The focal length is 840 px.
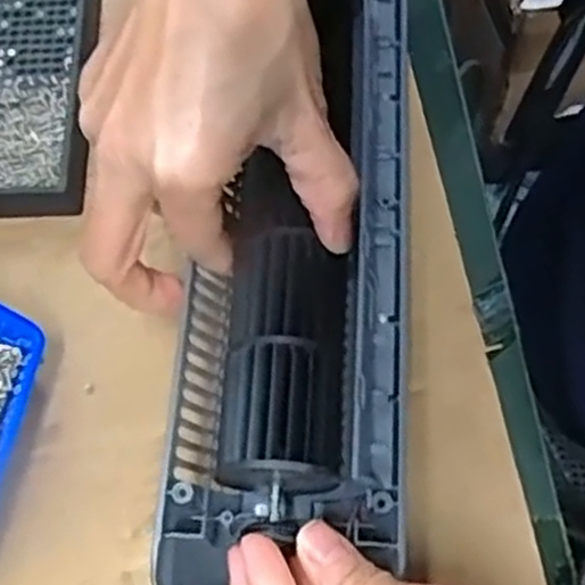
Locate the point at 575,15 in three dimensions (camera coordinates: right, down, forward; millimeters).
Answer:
(201, -197, 587)

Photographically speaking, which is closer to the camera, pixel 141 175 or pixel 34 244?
pixel 141 175

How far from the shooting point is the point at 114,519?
0.344 meters

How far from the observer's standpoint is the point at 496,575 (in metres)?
0.328

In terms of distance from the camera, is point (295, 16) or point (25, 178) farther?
point (25, 178)

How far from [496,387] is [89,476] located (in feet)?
0.570

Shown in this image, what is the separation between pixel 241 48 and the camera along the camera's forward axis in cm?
25.7

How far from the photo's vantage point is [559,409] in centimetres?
39.0

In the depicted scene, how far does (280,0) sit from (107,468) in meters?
0.202

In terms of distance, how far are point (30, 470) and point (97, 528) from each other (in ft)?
0.124

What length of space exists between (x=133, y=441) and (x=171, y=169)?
143 mm

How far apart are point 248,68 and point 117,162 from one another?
0.051m

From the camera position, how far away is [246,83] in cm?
26.0

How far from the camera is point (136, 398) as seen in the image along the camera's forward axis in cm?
36.3

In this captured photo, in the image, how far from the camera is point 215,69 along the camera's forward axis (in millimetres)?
255

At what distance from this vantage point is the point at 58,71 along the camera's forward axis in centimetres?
41.0

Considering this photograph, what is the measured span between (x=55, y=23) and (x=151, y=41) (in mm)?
185

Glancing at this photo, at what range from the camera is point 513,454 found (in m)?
0.343

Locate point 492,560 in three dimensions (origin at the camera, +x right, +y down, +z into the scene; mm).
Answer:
(78, 104, 330)

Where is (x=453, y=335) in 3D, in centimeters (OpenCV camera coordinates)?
(6.9, 1.8, 36.1)
